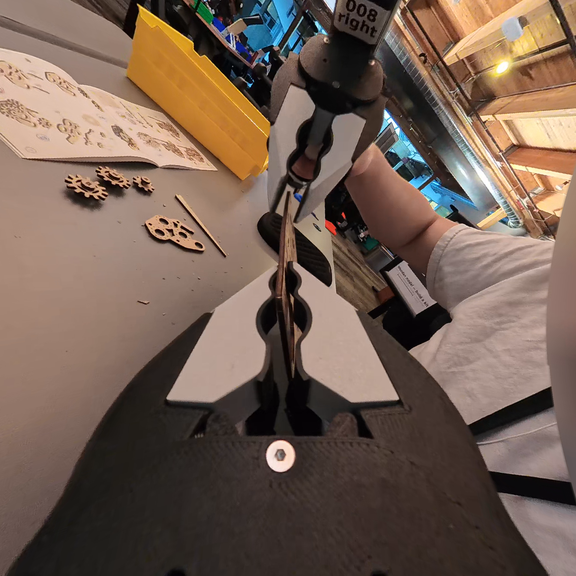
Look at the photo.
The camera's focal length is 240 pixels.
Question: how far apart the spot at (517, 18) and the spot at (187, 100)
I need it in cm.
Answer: 447.8

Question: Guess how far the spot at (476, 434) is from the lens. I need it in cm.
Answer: 24.4

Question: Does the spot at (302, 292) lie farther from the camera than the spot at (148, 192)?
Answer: No.

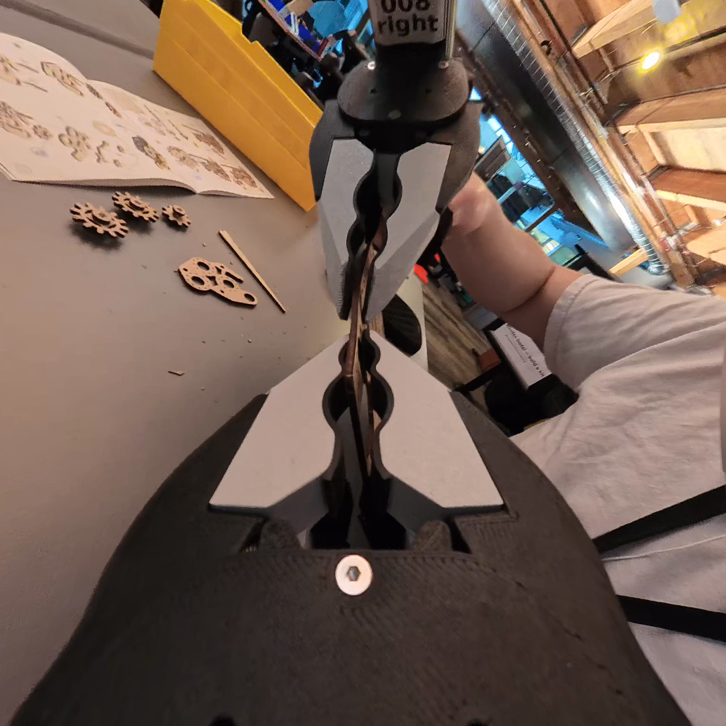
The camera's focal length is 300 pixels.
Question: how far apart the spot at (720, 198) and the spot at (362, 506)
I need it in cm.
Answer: 596.7

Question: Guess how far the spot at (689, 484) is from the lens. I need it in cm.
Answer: 23.5

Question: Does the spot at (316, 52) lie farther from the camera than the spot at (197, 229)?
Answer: Yes.

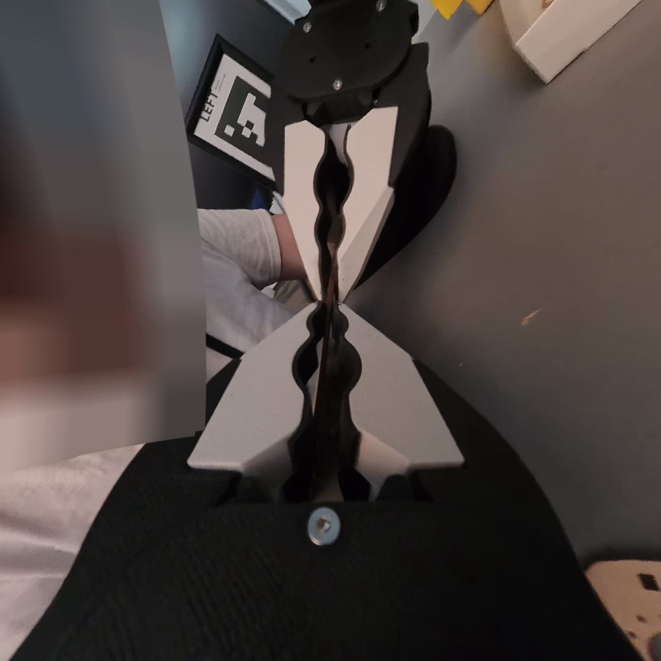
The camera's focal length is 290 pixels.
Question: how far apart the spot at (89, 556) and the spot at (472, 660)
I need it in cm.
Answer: 6.2

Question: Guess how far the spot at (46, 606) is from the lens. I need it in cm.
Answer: 20.3

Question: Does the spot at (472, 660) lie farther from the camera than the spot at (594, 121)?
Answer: No.

